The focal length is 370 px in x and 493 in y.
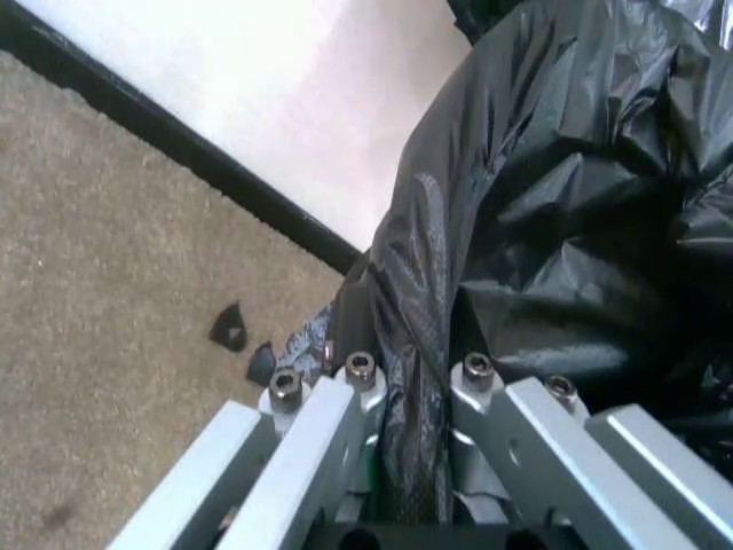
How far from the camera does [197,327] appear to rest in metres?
0.438

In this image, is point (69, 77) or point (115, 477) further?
point (69, 77)

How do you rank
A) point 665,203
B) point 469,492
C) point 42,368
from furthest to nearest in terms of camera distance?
point 42,368
point 665,203
point 469,492

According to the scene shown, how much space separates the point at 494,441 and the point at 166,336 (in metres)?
0.414

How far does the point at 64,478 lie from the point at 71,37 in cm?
31.8

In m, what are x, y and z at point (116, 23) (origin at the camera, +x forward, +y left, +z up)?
(0.354, 0.244, 0.186)

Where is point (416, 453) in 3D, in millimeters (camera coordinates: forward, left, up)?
(89, -12, -32)

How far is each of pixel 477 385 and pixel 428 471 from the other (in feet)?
0.063

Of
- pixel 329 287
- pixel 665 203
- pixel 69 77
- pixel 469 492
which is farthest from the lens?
pixel 329 287

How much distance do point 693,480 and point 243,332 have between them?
0.466 meters

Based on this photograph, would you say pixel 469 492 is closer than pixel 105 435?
Yes

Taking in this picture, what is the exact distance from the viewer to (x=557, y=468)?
0.065 meters

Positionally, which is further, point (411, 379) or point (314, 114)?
point (314, 114)

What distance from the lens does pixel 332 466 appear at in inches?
2.84

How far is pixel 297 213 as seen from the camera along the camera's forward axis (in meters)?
0.532

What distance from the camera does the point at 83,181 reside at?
0.390 meters

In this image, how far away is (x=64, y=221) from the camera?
37.0 cm

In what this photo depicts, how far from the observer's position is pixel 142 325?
396 mm

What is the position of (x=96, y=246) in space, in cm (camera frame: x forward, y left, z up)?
(38.5, 28.5, 2.5)

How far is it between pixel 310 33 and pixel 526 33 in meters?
0.274

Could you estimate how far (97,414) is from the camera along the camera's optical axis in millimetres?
349

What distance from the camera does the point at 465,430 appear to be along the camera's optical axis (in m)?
0.089
